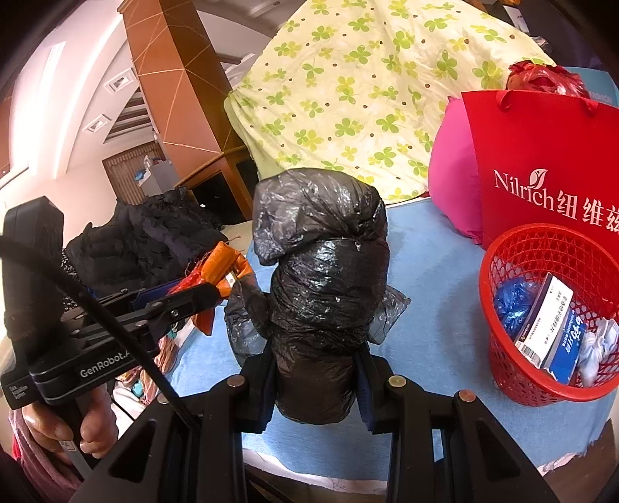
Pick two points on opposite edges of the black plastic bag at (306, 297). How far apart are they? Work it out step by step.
Real size ≈ 6.1 cm
Endpoints: (247, 311), (386, 279)
Size in pixels = √((386 − 247)² + (311 − 279)²) = 143 px
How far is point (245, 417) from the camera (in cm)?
6.2
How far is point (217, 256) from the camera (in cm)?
15.9
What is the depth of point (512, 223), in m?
0.298
